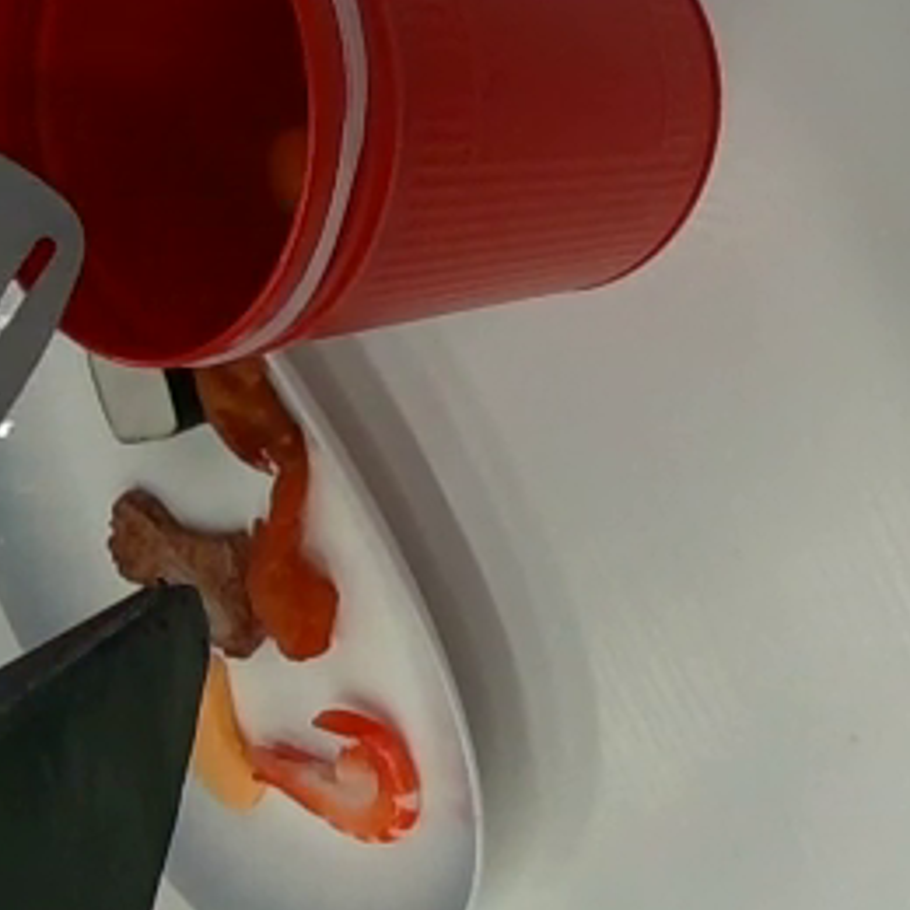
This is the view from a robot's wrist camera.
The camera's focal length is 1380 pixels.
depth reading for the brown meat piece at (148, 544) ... 49.7 centimetres
